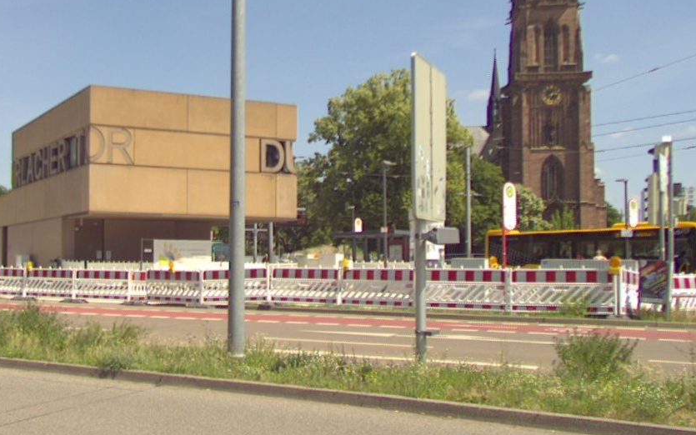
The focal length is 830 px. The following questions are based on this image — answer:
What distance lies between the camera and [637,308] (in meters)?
19.2

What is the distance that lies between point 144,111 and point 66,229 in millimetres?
5941

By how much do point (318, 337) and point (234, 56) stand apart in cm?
695

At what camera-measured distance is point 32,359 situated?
947 cm

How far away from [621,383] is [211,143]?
25395 mm

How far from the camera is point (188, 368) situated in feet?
29.1

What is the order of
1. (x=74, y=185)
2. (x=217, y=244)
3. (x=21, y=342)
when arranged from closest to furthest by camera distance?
(x=21, y=342)
(x=74, y=185)
(x=217, y=244)

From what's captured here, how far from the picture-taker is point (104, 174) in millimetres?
29994

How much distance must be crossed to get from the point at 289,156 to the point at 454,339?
20.9 metres

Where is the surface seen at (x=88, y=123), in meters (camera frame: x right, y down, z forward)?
(-9.59, -3.43, 29.78)

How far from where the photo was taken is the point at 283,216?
1364 inches

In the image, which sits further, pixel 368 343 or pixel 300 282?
pixel 300 282

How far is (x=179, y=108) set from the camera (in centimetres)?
3201

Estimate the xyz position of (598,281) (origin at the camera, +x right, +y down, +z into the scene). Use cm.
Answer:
(509, 131, 1915)

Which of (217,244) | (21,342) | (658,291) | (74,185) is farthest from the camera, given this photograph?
(217,244)

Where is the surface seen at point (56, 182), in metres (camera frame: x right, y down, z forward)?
(-12.13, -1.43, 33.19)

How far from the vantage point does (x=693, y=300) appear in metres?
21.4

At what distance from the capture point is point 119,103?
3052cm

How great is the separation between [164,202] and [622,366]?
957 inches

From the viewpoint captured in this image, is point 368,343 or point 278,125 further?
point 278,125

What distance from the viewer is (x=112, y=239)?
3373 cm

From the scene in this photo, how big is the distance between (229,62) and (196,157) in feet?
75.1

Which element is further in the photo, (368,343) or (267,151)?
(267,151)
